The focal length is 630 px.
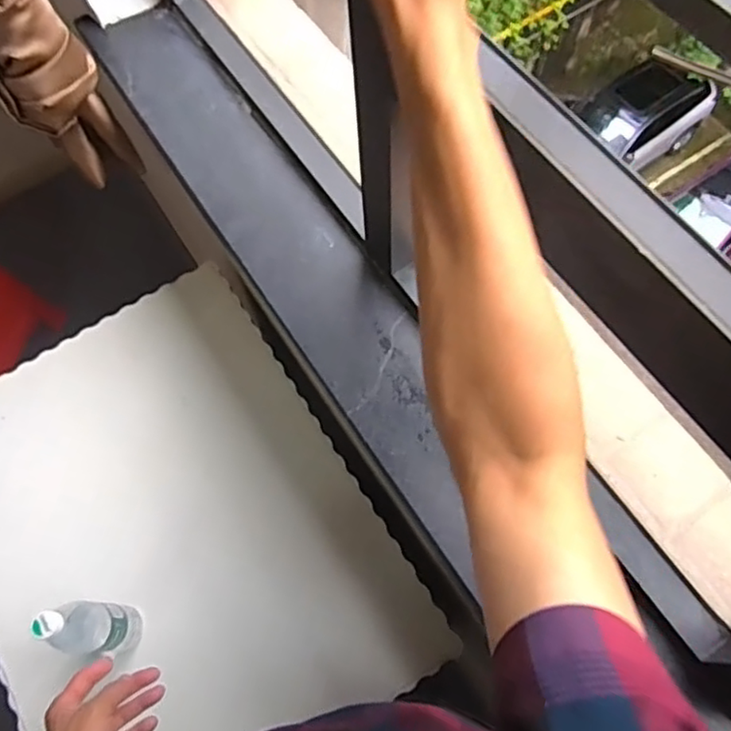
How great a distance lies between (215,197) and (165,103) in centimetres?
18.3

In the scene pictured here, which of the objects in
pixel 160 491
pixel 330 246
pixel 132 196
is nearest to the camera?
pixel 330 246

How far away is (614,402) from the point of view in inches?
28.28

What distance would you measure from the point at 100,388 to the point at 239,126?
1.621ft

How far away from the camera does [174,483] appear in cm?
101.7

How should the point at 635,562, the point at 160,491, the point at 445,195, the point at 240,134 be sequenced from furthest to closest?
the point at 160,491 → the point at 240,134 → the point at 635,562 → the point at 445,195

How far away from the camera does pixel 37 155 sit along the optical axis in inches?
91.66

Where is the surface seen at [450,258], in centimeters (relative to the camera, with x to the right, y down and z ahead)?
(4.7, -5.9, 35.0)

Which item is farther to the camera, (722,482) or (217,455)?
(217,455)

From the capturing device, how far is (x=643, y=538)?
63.1 cm

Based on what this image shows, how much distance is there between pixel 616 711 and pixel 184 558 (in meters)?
0.837

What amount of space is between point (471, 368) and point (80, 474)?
2.892 ft

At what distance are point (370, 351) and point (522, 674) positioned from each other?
506mm

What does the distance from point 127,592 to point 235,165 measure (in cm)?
65.5

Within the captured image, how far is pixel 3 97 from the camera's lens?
89.2 centimetres

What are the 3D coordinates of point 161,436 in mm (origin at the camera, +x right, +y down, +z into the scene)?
(-338, 118, 1042)

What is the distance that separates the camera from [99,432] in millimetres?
1054

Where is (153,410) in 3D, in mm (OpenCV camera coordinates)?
(-357, 75, 1056)

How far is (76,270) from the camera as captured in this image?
198.0cm

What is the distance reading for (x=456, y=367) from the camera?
14.09 inches

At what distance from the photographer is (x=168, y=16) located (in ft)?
3.229

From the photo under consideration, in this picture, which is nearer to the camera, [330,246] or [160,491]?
[330,246]

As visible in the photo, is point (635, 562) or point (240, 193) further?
point (240, 193)
